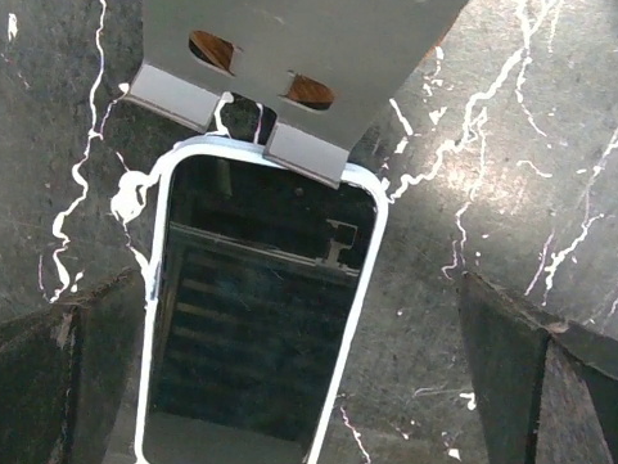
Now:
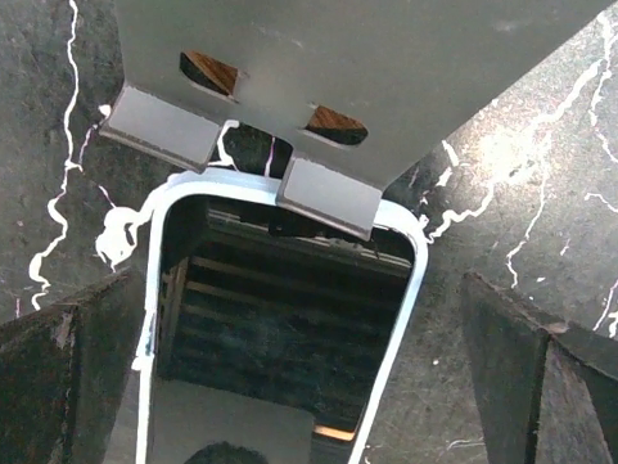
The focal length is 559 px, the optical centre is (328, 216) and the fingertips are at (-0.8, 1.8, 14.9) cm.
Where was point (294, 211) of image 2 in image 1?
[278, 165]
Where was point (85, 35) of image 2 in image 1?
[111, 25]
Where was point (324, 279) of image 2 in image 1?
[301, 235]
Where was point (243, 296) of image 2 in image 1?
[234, 246]
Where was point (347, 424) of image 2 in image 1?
[321, 372]
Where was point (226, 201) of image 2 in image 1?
[222, 161]
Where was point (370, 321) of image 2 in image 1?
[340, 274]
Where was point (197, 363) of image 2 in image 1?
[195, 305]
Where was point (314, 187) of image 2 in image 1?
[293, 145]
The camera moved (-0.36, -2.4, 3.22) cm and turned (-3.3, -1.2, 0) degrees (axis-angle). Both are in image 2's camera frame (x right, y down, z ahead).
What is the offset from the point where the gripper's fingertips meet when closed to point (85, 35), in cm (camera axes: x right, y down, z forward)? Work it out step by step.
In image 1: (111, 25)
Lens distortion: small
Without the rotation = (111, 25) rotated by (3.3, 1.2, 0) degrees = (120, -10)
Parallax in y = -10 - 35 = -45 px
Pixels from centre = -10 - 216 = -226 px
Depth = (focal length * move down - pixels from centre * move ahead) / parallax = (559 * (-2.4) - (-226) * 3.22) / (-45) = (-1341.6 - (-727.72)) / (-45) = -613.88 / (-45) = 13.6 cm
Right of the camera = (x - centre x) * depth / focal length = (85 - 328) * 13.6 / 559 = -5.9 cm
Down from the camera = (y - centre y) * depth / focal length = (35 - 216) * 13.6 / 559 = -4.4 cm
Offset = (right, down, depth) - fingertips = (-5.9, -4.4, 13.6) - (-0.8, 1.8, 14.9) = (-5.1, -6.2, -1.3) cm
Between the fingers? no
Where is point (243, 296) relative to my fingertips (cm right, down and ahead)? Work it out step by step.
In image 1: (234, 246)
Lens distortion: small
Without the rotation = (234, 246) rotated by (3.3, 1.2, 0) degrees = (246, 214)
Parallax in y = 214 - 296 = -82 px
Pixels from centre = 214 - 216 = -2 px
Depth = (focal length * move down - pixels from centre * move ahead) / parallax = (559 * (-2.4) - (-2) * 3.22) / (-82) = (-1341.6 - (-6.44)) / (-82) = -1335.16 / (-82) = 16.3 cm
Right of the camera = (x - centre x) * depth / focal length = (243 - 328) * 16.3 / 559 = -2.5 cm
Down from the camera = (y - centre y) * depth / focal length = (296 - 216) * 16.3 / 559 = 2.3 cm
Offset = (right, down, depth) - fingertips = (-2.5, 2.3, 16.3) - (-0.8, 1.8, 14.9) = (-1.7, 0.5, 1.4) cm
Between the fingers? maybe
